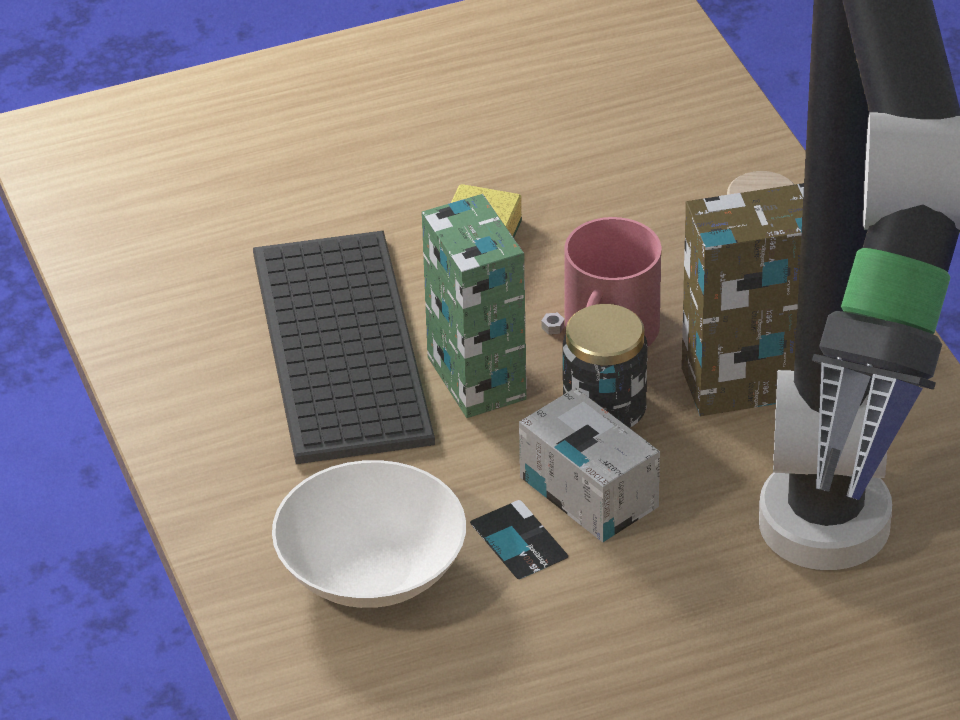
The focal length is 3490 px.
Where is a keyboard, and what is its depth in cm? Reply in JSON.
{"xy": [342, 348], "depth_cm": 330.5}
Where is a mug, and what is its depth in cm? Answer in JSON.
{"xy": [614, 269], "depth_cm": 335.1}
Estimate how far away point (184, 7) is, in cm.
486.0
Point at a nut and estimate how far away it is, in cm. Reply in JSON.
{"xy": [553, 327], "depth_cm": 332.9}
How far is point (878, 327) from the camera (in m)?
2.65
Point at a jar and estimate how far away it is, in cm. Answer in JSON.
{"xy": [607, 360], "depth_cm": 316.7}
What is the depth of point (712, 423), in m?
3.24
